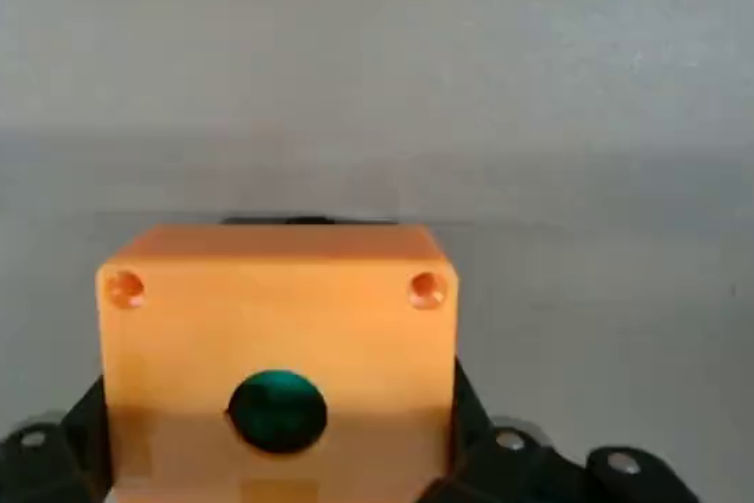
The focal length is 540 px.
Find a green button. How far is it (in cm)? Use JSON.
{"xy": [276, 413], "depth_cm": 12.1}
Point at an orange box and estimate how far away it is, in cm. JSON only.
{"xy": [276, 340], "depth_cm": 11.5}
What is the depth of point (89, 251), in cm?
20.5
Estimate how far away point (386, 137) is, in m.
0.20
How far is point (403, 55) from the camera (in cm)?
19.4
